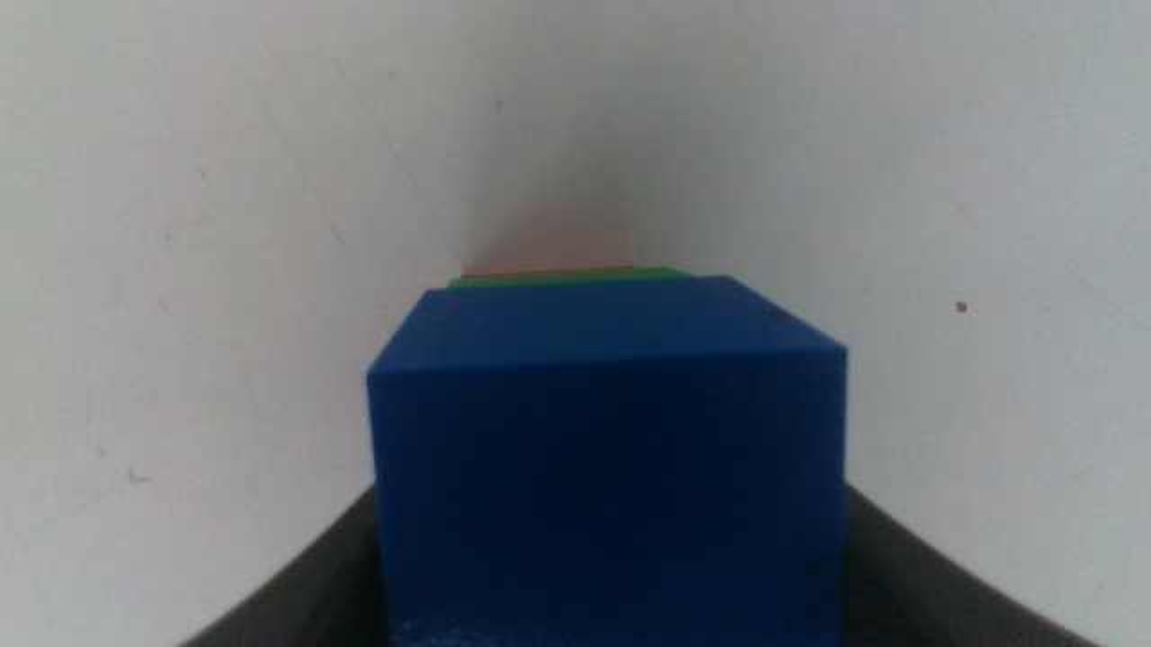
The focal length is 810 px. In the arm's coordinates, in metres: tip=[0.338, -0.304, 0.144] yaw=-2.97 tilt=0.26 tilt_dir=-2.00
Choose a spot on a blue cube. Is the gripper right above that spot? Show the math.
Blue cube: at (608, 414)
Going straight down, the gripper lands at: (602, 536)
Gap right in the image ~ -0.004 m
Gap up in the image ~ 0.026 m
Image right, in the arm's axes = (cos(yaw), sin(yaw)) = (cos(-2.97), sin(-2.97)) = (-0.985, -0.171)
Image up, in the arm's axes = (-sin(yaw), cos(yaw)) = (0.171, -0.985)
Move = gap right * image right + gap up * image up = -0.004 * (-0.985, -0.171) + 0.026 * (0.171, -0.985) = (0.008, -0.025) m
New position = tip + move = (0.338, -0.304) + (0.008, -0.025) = (0.346, -0.329) m
Distance to move = sqrt(0.008**2 + (-0.025)**2) = 0.026 m
Lined up (within 0.02 m)? 0.026 >= 0.02, so no
